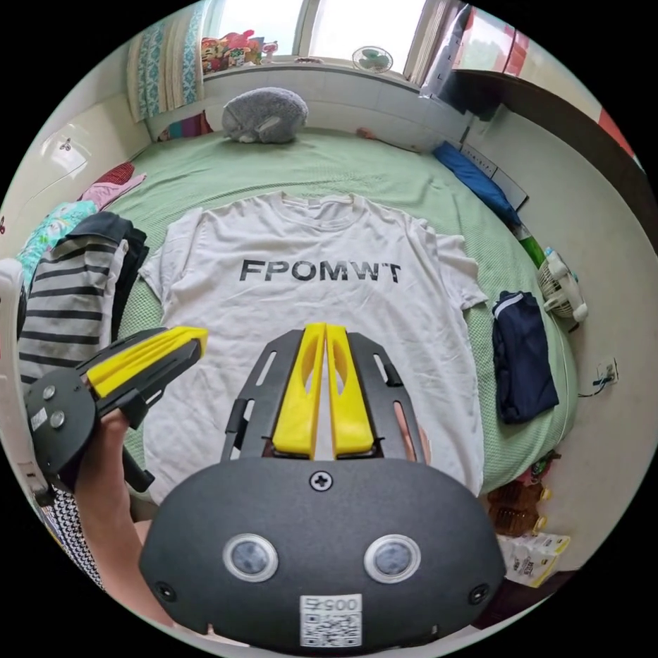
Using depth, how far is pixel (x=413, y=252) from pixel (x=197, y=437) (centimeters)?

The actual distance between pixel (x=413, y=252) and pixel (x=197, y=437) is close to 46.3 cm.

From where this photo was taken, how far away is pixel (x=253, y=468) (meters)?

Pixel (x=253, y=468) appears at a camera distance of 0.046 m.

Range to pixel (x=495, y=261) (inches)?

Seen from the camera, pixel (x=495, y=261) lies at a depth of 16.8 in.

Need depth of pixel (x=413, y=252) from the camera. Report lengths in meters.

From the viewpoint of this photo, pixel (x=413, y=252) is 0.341 m away.

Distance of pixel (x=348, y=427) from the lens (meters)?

The range from the camera to pixel (x=348, y=427) is 0.064 m.

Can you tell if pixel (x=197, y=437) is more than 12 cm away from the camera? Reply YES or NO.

YES

